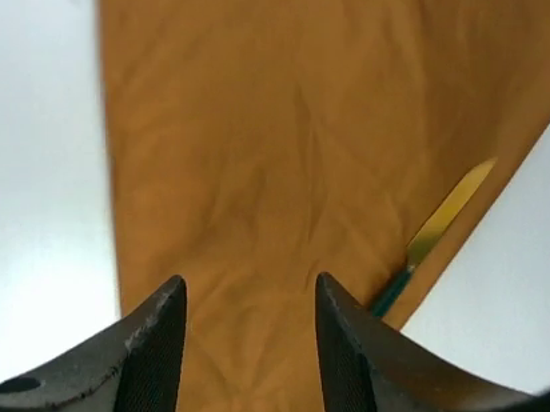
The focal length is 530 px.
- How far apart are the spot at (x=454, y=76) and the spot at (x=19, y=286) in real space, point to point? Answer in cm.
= 36.5
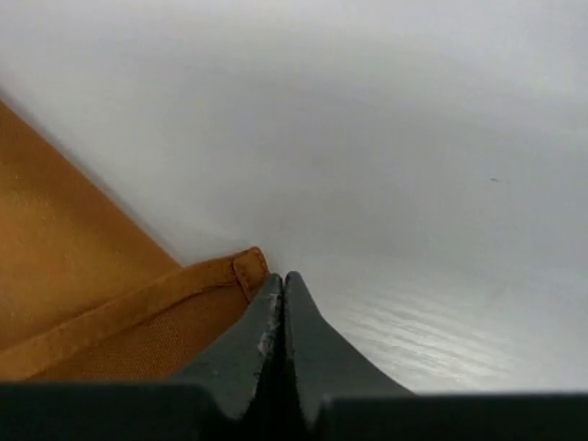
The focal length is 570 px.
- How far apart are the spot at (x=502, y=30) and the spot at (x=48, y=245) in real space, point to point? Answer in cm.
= 14.8
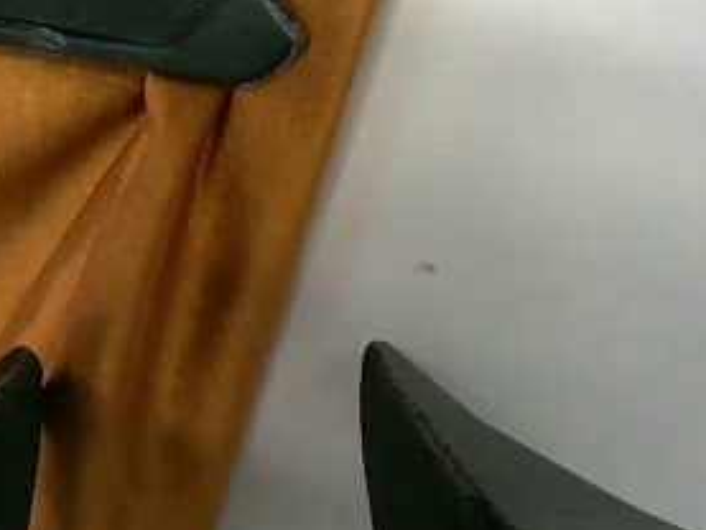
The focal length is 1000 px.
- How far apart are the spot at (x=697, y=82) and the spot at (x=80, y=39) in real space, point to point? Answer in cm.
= 8.6
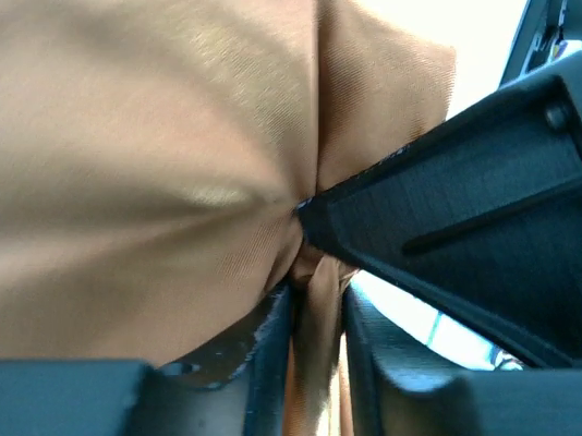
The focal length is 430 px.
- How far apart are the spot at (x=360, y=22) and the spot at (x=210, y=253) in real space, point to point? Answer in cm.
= 7.6
